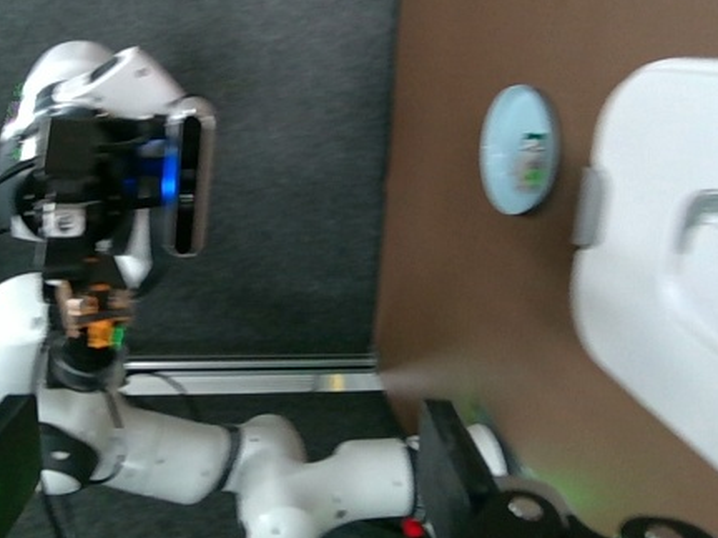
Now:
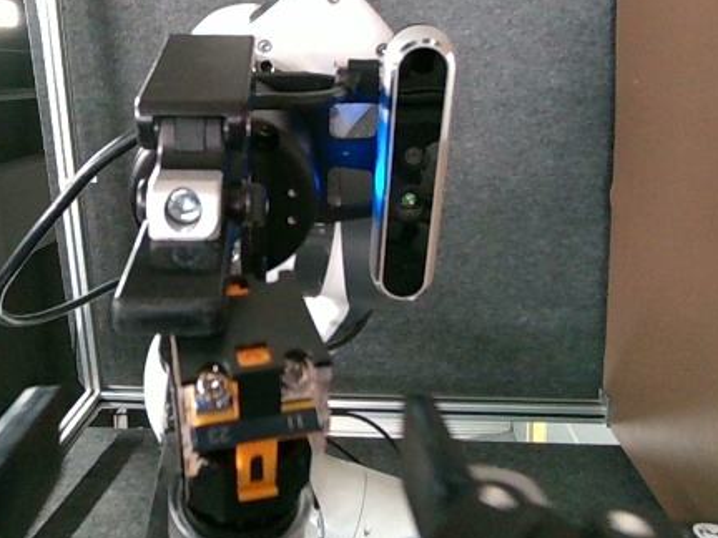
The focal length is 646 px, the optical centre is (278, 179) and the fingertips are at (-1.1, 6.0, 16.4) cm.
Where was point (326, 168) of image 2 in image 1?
[138, 176]
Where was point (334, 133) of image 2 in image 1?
[143, 155]
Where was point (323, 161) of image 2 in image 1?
[135, 172]
